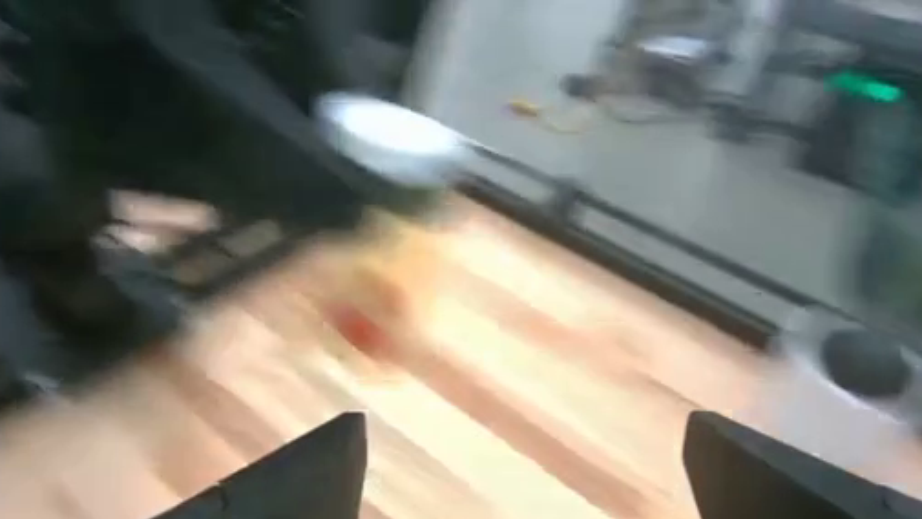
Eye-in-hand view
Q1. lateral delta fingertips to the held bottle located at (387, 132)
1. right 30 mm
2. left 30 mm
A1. 2.

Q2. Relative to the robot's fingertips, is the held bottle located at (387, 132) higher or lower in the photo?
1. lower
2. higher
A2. 2.

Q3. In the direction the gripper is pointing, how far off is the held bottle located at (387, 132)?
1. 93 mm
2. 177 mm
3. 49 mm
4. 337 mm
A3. 3.

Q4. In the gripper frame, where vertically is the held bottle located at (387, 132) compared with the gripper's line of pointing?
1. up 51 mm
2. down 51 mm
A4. 1.

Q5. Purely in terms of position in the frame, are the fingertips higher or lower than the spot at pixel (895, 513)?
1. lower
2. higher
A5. 2.

